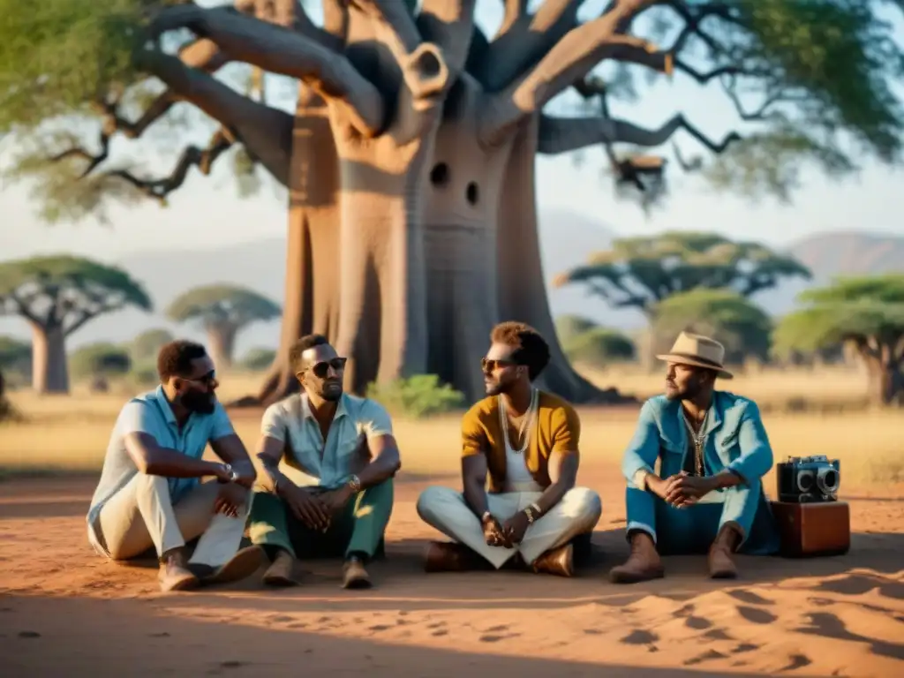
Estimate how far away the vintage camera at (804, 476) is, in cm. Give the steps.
Opposite edges: (776, 478), (839, 478)
True size ≈ 27.8 cm
Size in pixels = 839 − 776 = 63 px
Focal length ≈ 1390 px
Depth = focal length × true size / size in pixels = 1390 × 27.8 / 63 = 613.4 cm
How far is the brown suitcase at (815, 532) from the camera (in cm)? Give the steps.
Opposite edges: (777, 528), (850, 528)
True size ≈ 31.7 cm
Size in pixels = 850 − 777 = 73 px
Depth = focal length × true size / size in pixels = 1390 × 31.7 / 73 = 603.6 cm
